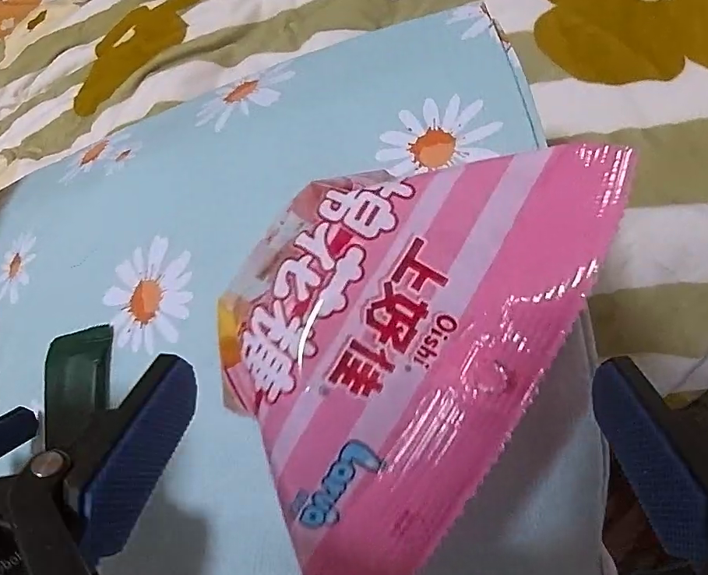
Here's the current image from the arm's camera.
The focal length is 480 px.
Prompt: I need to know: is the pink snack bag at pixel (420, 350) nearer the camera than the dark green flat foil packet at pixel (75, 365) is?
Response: yes

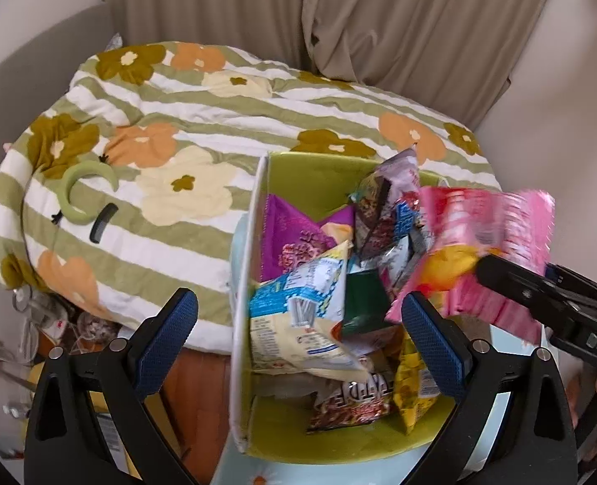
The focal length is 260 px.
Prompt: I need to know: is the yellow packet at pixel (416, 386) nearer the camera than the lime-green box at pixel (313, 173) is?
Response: yes

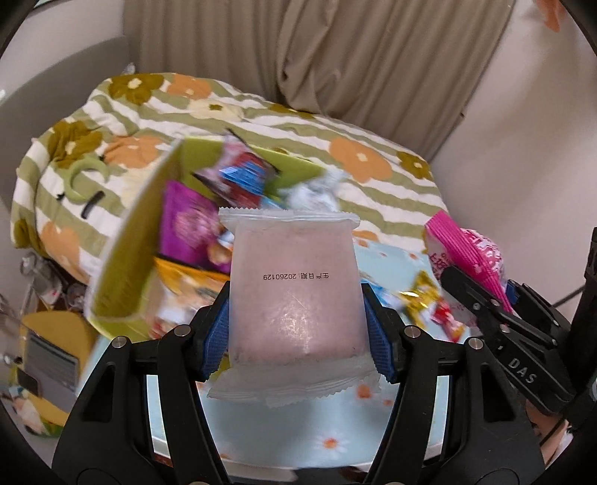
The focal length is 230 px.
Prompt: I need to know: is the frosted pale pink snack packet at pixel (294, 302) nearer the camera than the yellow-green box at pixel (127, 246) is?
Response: yes

